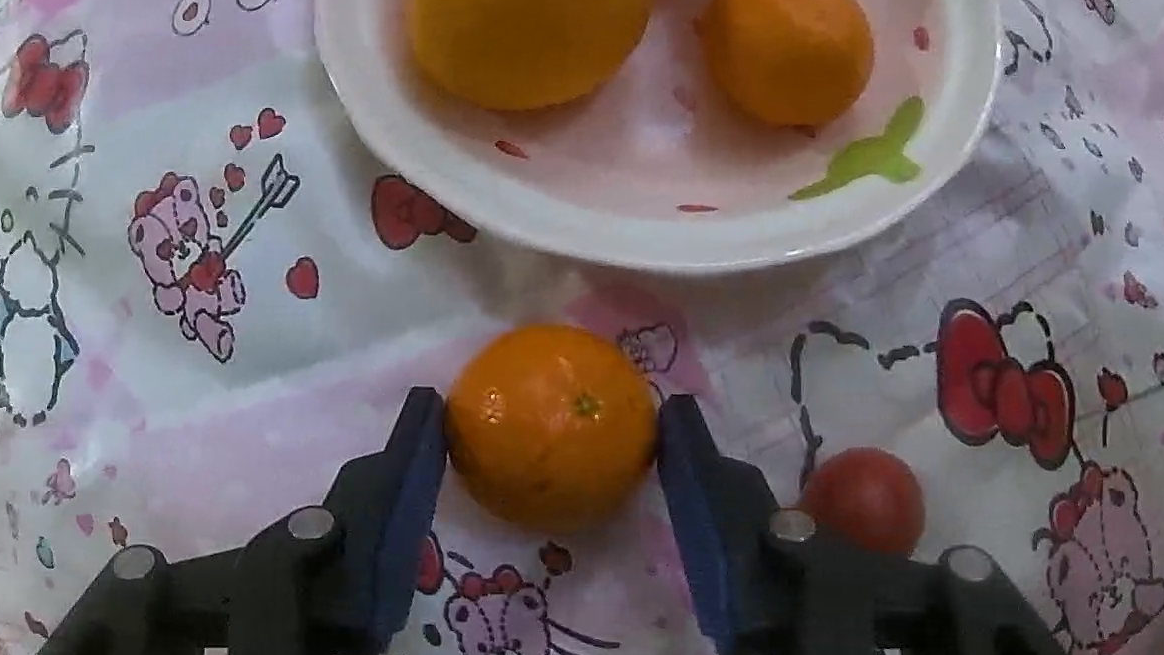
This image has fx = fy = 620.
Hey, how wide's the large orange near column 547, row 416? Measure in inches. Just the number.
1.6
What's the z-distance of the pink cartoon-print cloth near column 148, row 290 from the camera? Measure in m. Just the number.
0.138
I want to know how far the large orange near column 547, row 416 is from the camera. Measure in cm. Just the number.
10.8
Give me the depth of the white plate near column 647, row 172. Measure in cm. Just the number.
15.0
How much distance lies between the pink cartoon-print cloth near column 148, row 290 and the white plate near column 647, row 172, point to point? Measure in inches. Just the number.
5.3
